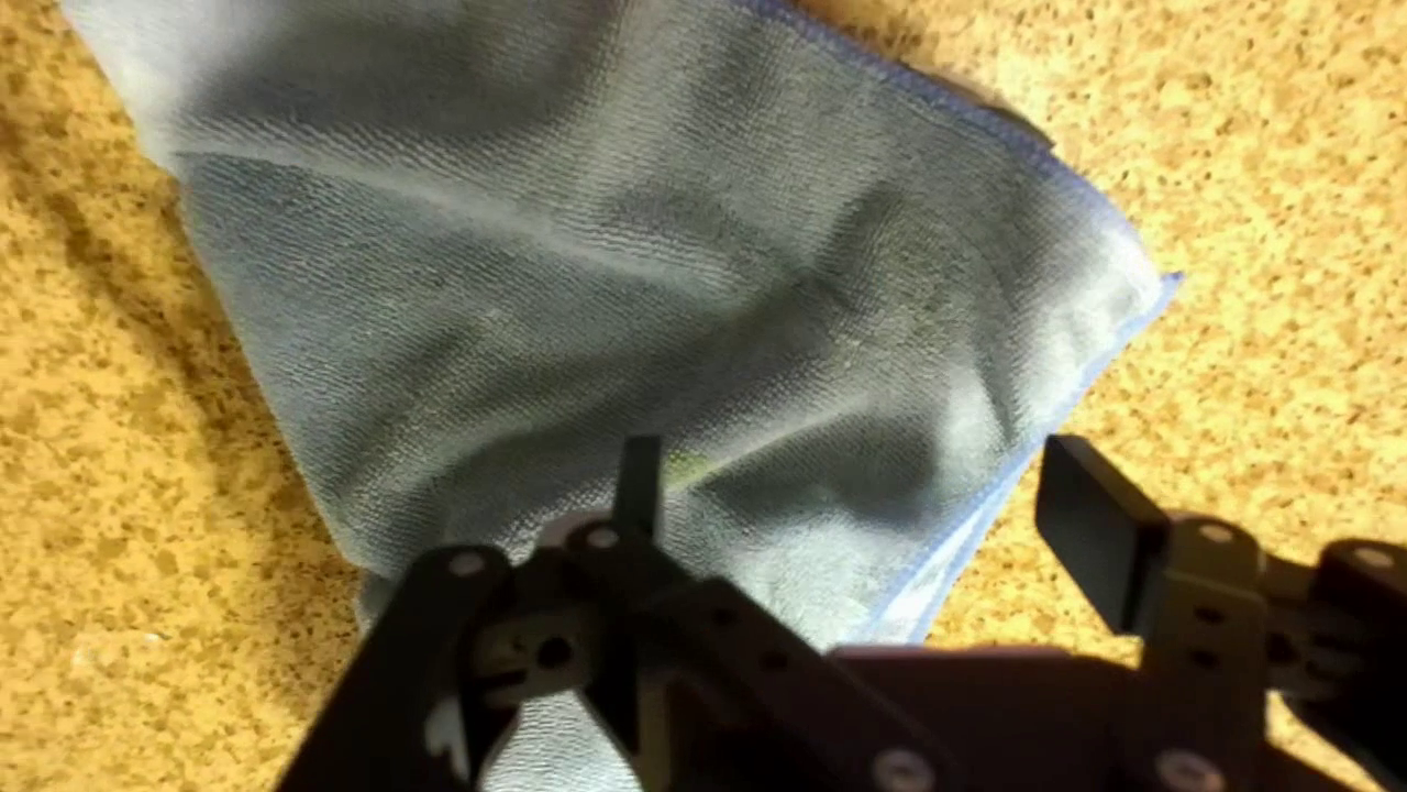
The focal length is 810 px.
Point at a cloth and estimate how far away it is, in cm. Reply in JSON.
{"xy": [584, 221], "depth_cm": 22.6}
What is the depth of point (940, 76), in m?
0.23
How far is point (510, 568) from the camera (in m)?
0.12
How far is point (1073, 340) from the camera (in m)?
0.22
